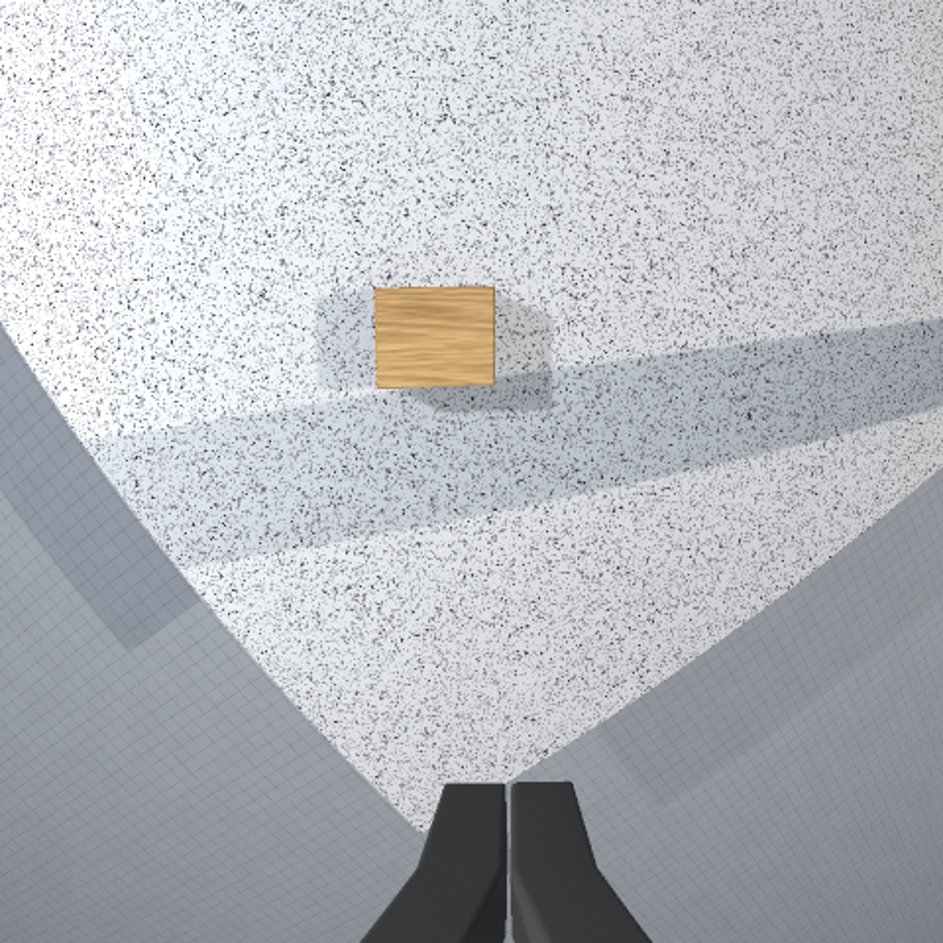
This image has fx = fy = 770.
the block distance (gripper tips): 29 cm.
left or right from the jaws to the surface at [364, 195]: Left.
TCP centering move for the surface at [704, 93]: 11 cm right, then 22 cm up.
